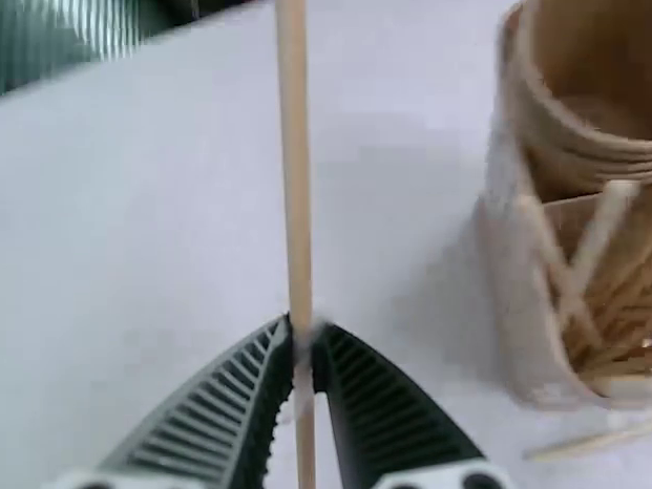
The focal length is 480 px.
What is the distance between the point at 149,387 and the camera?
0.329 m

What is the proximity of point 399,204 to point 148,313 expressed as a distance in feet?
0.638

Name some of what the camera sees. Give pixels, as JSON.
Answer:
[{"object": "basket", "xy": [530, 321]}, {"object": "chopstick", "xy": [295, 195]}]

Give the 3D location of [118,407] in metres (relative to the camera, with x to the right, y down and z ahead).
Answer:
(-0.145, 0.114, 0.332)

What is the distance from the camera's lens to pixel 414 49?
1.151ft

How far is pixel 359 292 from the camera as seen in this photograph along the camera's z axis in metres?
0.317

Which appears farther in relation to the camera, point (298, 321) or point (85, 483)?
point (298, 321)

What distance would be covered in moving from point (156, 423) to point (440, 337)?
23.3 cm

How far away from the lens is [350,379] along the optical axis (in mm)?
112

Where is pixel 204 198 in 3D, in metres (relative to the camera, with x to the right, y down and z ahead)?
(-0.091, -0.034, 0.355)

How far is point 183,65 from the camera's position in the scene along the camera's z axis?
0.382 m

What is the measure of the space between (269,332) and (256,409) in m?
0.032

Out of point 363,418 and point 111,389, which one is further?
point 111,389

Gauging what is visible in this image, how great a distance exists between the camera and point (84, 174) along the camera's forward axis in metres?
0.378

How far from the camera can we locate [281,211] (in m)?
0.342

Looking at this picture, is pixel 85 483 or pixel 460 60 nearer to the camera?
pixel 85 483

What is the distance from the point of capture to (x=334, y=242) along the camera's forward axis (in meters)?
0.328

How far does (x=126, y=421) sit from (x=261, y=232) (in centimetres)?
16.0
